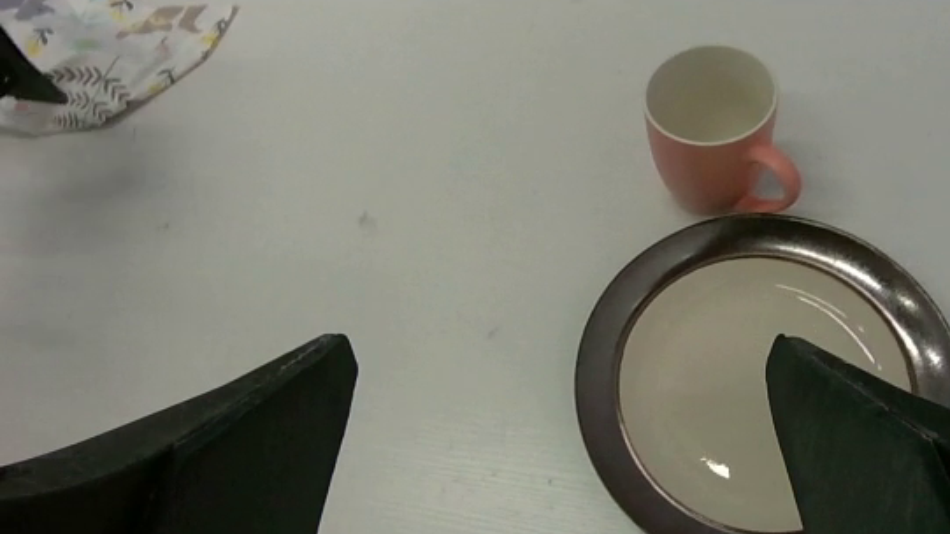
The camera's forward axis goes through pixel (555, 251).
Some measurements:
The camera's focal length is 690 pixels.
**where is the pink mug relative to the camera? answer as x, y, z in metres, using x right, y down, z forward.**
(0.105, -0.105, 0.462)

